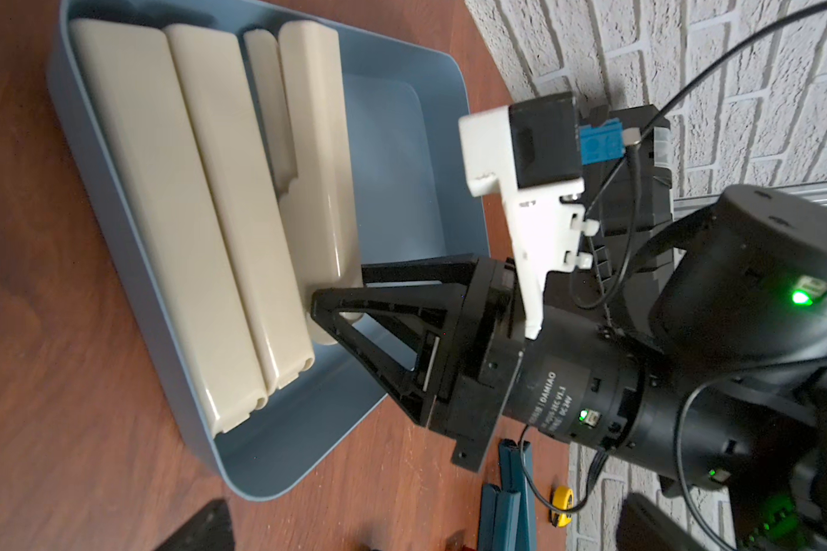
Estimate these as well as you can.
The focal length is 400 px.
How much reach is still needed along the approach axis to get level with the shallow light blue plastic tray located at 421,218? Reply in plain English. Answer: In the pointing direction, the distance still to close between the jaws and the shallow light blue plastic tray located at 421,218 is 26.6 cm.
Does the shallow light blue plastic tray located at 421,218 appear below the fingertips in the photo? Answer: No.
